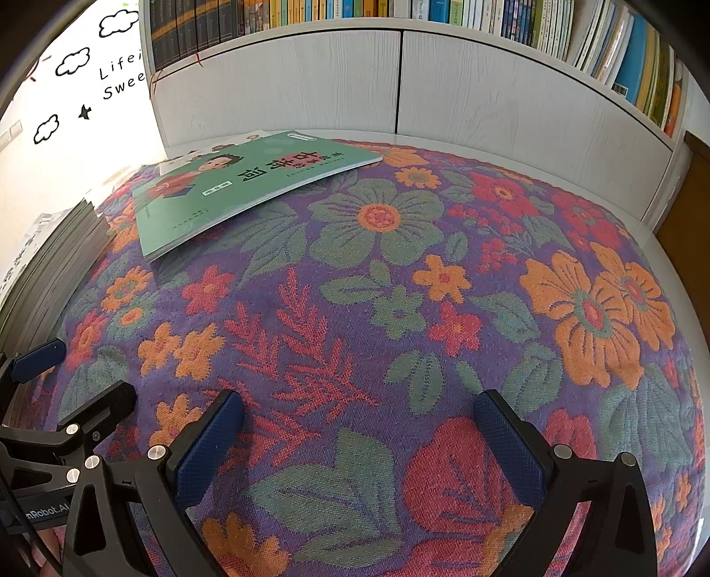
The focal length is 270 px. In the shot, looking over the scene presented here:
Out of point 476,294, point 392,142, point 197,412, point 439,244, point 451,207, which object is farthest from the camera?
point 392,142

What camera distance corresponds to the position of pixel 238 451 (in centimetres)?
9.1

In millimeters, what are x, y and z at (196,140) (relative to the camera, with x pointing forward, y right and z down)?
(387, -320, -344)

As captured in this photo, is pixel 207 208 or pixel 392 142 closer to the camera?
pixel 207 208

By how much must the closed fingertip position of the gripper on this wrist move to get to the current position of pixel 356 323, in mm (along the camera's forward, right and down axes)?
(-2, -2, -32)

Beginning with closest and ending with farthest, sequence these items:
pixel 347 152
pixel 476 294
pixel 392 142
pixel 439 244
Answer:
pixel 476 294 < pixel 439 244 < pixel 347 152 < pixel 392 142

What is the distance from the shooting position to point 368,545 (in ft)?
0.233

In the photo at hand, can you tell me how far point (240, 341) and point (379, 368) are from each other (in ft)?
0.217

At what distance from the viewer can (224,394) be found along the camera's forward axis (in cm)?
9.4

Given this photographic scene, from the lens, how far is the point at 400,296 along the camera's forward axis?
0.137 m

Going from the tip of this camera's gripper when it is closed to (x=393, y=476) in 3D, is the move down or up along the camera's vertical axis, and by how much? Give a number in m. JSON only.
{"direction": "down", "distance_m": 0.024}

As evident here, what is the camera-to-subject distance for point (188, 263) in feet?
0.502

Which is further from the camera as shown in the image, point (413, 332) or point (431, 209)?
point (431, 209)

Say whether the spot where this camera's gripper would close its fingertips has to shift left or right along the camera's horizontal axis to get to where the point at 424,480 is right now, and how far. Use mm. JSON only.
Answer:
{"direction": "right", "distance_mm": 24}

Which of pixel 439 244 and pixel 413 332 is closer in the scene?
pixel 413 332

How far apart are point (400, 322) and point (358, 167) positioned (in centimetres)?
17.3

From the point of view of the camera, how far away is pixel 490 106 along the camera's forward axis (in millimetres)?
261

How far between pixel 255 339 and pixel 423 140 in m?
0.351

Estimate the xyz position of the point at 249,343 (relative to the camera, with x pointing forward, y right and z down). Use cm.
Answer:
(12.0, -5.1, 1.4)

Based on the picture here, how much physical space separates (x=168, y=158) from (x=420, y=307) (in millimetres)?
486

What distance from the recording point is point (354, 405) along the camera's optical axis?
0.342 feet

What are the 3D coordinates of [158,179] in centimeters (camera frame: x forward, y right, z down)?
(21.5, -22.3, -15.0)

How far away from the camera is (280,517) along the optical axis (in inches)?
3.01

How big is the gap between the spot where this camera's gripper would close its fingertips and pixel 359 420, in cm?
2.9

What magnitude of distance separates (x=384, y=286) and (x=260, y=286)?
0.066 meters

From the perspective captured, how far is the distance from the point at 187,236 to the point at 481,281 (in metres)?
0.188

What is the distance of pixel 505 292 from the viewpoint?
0.139 m
